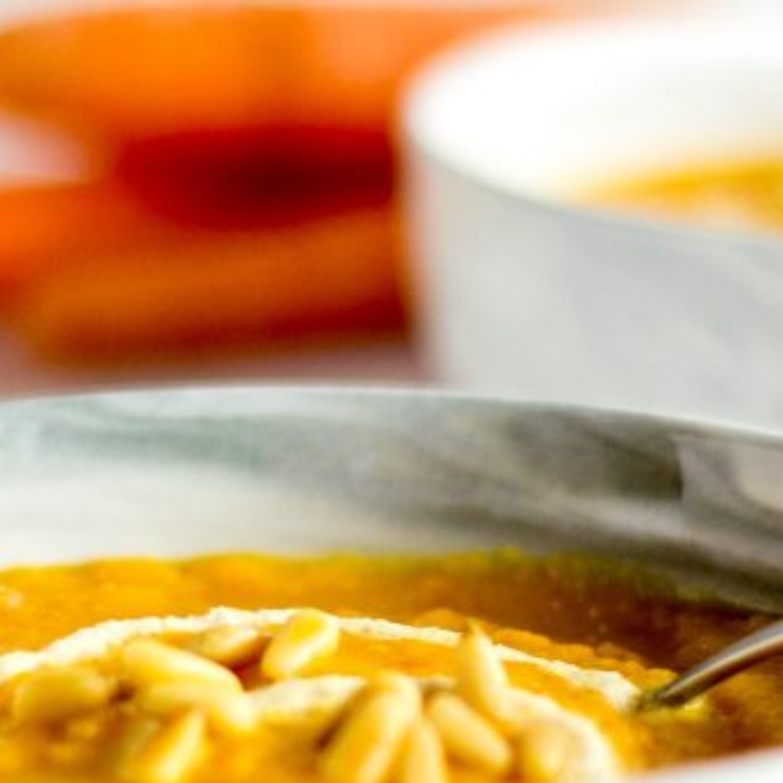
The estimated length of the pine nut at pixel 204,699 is 1.2 cm.
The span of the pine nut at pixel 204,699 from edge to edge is 0.5 cm.
